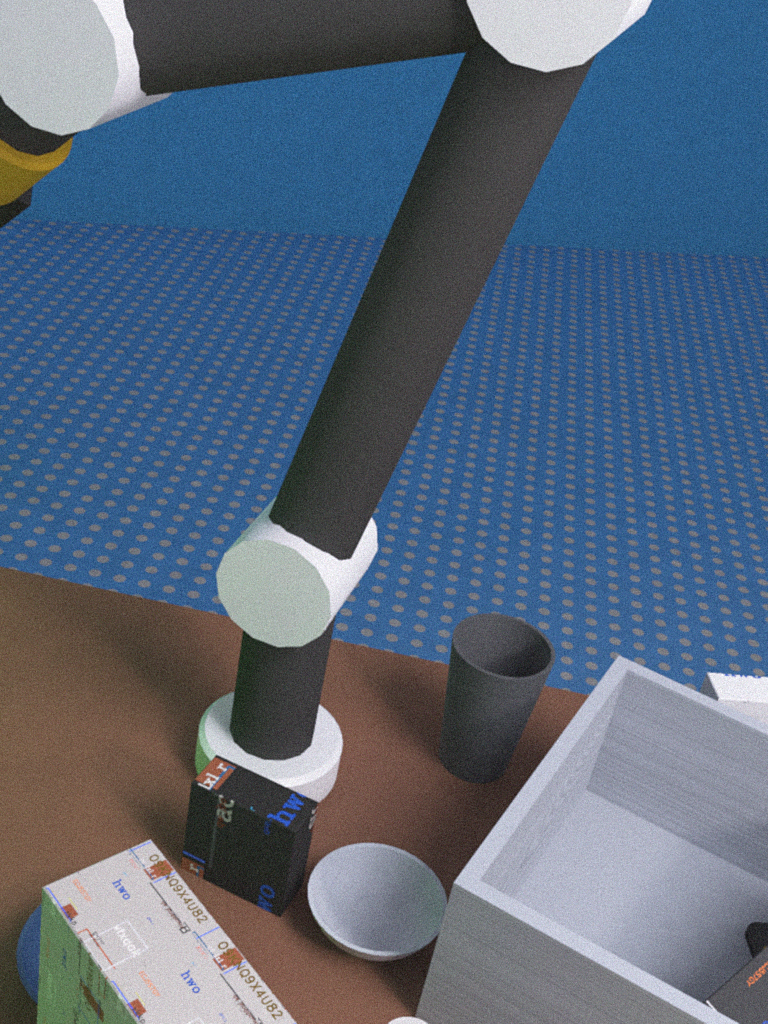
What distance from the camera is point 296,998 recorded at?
2.523 feet

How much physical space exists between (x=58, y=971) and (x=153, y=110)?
3.70 metres

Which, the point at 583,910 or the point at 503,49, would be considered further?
the point at 583,910

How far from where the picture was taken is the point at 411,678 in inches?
40.91

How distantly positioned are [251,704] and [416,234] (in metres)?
0.35

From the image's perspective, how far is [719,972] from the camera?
32.89 inches

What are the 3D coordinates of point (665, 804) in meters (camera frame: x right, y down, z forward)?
(0.203, 0.211, 0.928)

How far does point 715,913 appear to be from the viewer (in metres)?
0.88

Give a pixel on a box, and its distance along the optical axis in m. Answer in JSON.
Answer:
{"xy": [248, 834], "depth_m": 0.794}

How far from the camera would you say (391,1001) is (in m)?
0.78

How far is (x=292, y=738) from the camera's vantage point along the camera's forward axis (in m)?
0.88

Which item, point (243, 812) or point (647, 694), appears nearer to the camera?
point (243, 812)

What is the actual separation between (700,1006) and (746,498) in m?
2.73

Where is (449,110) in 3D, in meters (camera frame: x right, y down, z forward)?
(0.033, -0.201, 0.644)

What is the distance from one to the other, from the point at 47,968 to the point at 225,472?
94.27 inches

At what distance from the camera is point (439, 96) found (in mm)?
4183

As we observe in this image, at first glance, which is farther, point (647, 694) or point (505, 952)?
point (647, 694)

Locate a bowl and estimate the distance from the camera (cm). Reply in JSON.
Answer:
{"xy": [376, 901], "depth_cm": 83.6}

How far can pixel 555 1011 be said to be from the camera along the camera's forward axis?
0.71 meters
